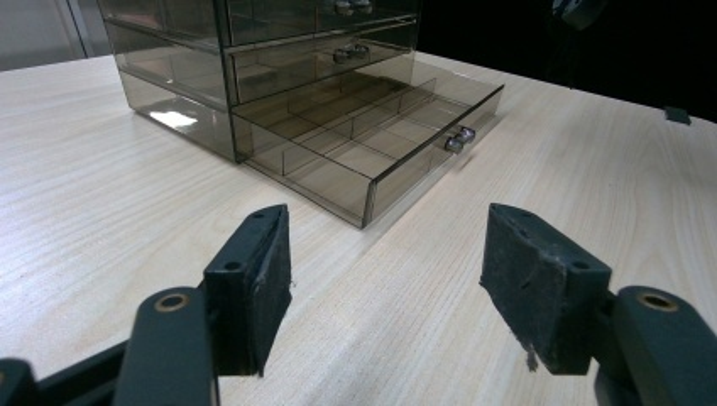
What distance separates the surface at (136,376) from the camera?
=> 4.7 centimetres
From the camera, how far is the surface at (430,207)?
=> 22.2 centimetres
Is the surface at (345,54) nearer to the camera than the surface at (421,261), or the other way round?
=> The surface at (421,261)
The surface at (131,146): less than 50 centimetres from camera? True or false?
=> True
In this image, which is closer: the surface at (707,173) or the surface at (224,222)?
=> The surface at (224,222)
